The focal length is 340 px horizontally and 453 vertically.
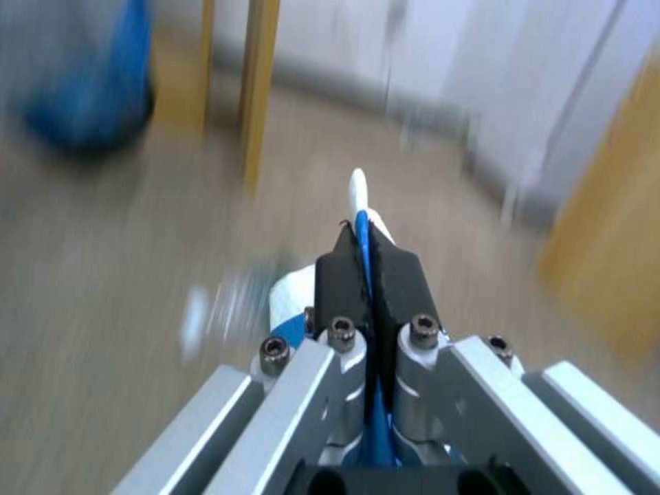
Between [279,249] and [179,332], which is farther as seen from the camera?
[279,249]

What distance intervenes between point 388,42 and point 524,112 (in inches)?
20.28

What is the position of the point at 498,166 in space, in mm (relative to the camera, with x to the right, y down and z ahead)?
(502, -175, 995)

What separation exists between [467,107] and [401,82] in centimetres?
34.2

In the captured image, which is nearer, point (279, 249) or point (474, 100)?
point (279, 249)

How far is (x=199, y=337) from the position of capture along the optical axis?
1.226ft

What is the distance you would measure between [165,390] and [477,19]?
1402mm

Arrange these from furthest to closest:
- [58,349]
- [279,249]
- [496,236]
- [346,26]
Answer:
[346,26] → [496,236] → [279,249] → [58,349]

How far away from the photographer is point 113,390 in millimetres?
312

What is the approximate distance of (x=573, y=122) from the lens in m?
0.843

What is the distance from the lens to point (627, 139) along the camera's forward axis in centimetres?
59.3

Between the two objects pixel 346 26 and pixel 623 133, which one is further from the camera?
pixel 346 26

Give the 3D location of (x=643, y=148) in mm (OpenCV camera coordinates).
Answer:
(543, -124, 574)

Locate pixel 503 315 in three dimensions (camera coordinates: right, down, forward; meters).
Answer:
(0.297, 0.094, 0.572)

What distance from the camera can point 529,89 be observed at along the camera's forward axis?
0.913m

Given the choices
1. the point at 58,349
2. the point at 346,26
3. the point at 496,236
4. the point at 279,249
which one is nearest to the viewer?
the point at 58,349

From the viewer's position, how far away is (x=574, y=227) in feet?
2.180

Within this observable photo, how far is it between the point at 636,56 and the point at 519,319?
638mm

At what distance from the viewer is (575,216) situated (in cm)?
66.3

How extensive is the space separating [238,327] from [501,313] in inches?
17.51

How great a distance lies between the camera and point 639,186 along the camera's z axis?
57.8 centimetres

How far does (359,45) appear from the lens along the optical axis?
1182 millimetres
